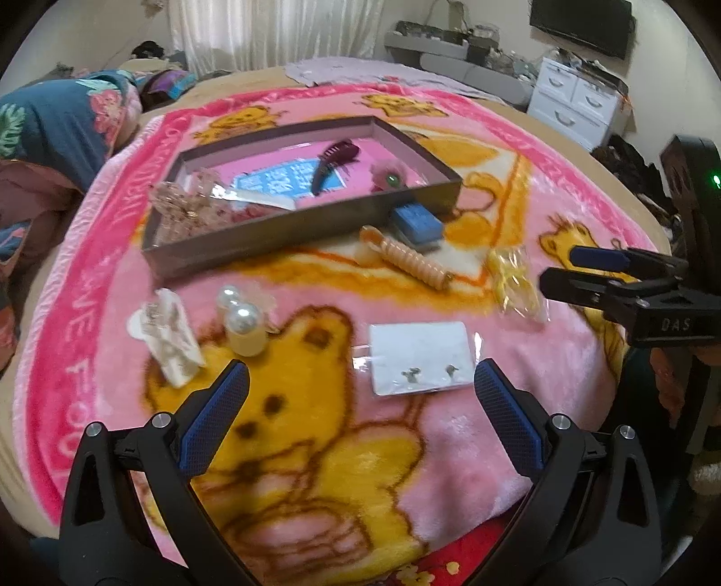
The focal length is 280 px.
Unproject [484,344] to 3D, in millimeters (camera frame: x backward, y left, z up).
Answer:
(-173, -85, -39)

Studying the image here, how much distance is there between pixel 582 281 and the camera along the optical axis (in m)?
0.111

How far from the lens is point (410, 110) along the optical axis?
1.757ft

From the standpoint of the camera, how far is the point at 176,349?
0.133 meters

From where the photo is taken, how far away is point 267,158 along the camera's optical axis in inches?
13.54

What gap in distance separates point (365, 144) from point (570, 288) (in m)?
0.351

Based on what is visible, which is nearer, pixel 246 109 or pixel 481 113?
pixel 246 109

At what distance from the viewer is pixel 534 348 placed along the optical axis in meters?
0.173

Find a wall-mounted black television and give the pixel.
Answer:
[581, 20]

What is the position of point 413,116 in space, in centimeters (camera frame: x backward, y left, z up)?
(-50.7, -11.6, 36.8)

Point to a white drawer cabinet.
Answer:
(577,100)

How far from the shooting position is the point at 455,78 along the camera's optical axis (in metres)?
1.609

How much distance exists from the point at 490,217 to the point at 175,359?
31.8 centimetres

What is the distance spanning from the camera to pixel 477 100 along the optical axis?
757mm

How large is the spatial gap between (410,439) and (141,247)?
242 millimetres

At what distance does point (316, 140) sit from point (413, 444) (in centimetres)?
40.1

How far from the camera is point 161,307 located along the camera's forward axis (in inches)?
5.54

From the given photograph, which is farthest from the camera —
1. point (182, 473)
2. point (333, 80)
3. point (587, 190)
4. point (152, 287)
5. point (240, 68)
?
point (240, 68)

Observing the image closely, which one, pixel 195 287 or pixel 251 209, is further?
pixel 251 209
